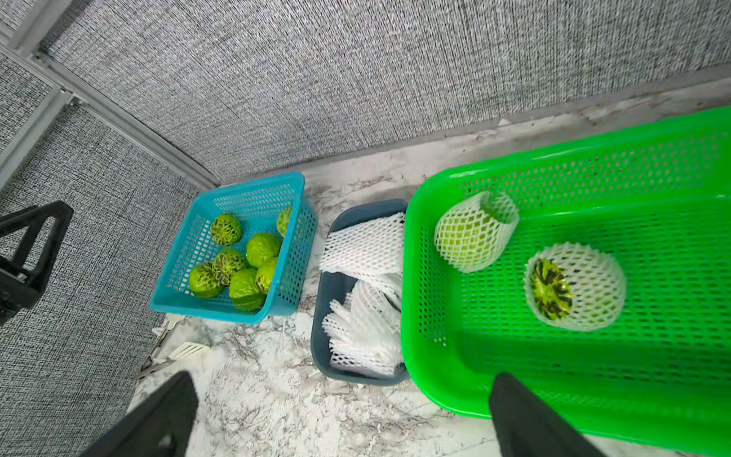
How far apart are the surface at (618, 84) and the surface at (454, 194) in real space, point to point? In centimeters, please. Close to 25.8 cm.
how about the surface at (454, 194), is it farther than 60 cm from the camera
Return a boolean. False
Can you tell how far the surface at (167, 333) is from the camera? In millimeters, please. Looks like 686 mm.
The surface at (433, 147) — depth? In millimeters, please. Its depth is about 579 mm.
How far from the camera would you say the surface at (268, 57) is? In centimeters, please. Its depth is about 50.3 cm.
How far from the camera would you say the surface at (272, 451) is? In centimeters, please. About 46.5 cm.
